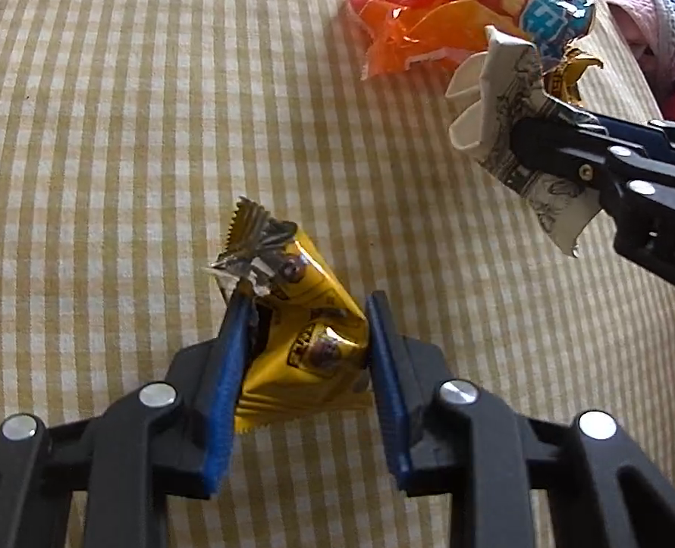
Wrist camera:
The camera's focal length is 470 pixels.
Query: Range to the yellow snack wrapper @ x=293, y=318? A rough figure will do.
Result: About 0.11 m
Query: How far into the scene is the checked tablecloth @ x=71, y=78, counting from the camera? A rough figure will do.
Result: About 0.15 m
Query: I need to know which of point x=569, y=283 and point x=312, y=190 is farther from the camera.
Result: Point x=569, y=283
Query: How far off is point x=621, y=39 from whoever took this picture? A rough figure will do.
Result: About 0.32 m
Query: Point x=34, y=227: more than 0.06 m from the lens or not?
Result: Yes
Query: Determine the distance from the checked tablecloth @ x=71, y=78 to the yellow snack wrapper @ x=293, y=318. A rough figure will do.
Result: About 0.13 m
Query: Say the depth of point x=313, y=160. A rough figure will do.
Result: About 0.18 m
